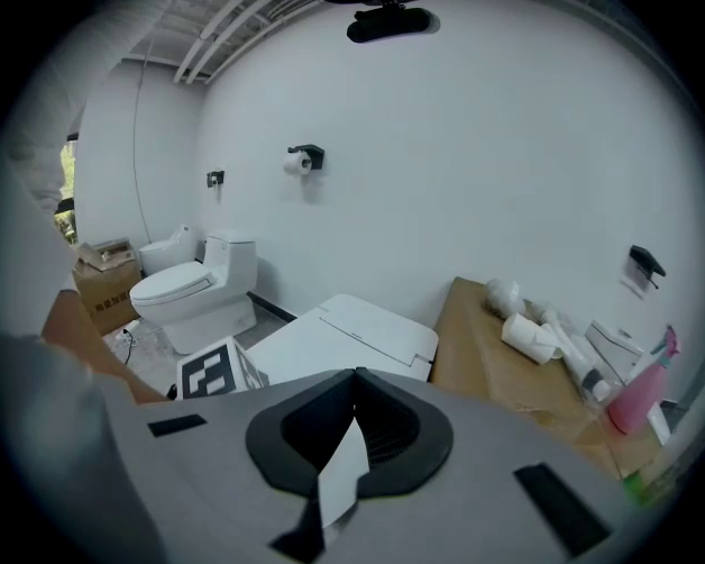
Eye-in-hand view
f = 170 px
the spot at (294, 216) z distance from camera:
36 in
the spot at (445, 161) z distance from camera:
20 in
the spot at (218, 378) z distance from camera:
4 in
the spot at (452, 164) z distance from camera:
20 in
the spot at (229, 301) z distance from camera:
35 in
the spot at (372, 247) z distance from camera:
30 in
